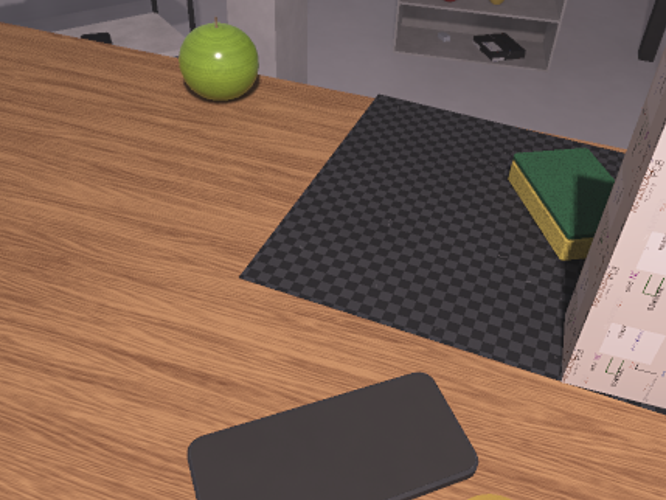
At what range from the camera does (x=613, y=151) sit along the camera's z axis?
62.5 centimetres

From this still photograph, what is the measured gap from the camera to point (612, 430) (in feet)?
1.30

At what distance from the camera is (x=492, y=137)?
2.084ft

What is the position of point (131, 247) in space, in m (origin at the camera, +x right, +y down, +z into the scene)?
(-0.149, -0.002, 0.504)

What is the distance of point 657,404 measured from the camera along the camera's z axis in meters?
0.41

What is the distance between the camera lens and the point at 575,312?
42.4cm

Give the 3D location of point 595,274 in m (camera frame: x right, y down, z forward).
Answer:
(0.154, 0.014, 0.384)

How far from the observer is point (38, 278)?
477 mm

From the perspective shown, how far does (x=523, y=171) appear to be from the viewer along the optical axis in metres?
0.55

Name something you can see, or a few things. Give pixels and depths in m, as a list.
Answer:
- phone [325,466]: 0.366 m
- sponge [562,196]: 0.521 m

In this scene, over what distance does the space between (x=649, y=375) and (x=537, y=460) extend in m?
0.09

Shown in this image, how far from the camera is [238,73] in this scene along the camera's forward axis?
62.9 cm
